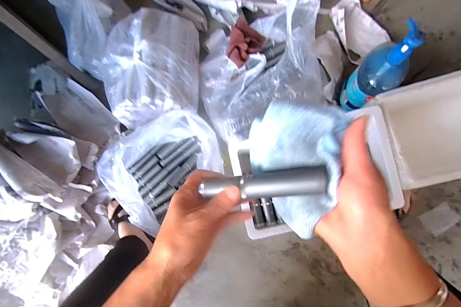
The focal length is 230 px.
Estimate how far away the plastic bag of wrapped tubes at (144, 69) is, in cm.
68.0
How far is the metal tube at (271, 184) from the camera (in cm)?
24.9
